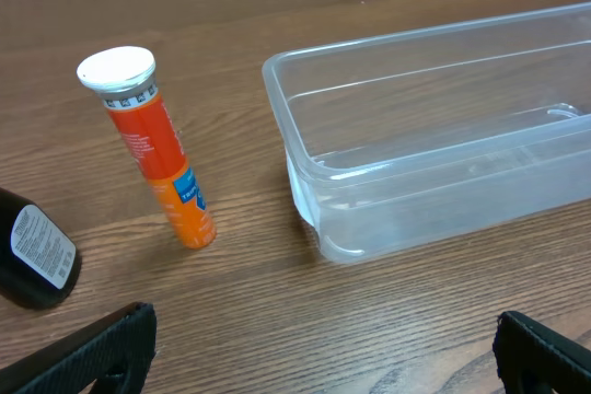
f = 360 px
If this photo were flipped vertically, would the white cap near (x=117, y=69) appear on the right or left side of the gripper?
left
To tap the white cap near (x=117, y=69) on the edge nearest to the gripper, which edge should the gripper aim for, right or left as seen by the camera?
right
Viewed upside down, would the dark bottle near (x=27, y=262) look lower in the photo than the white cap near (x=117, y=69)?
no
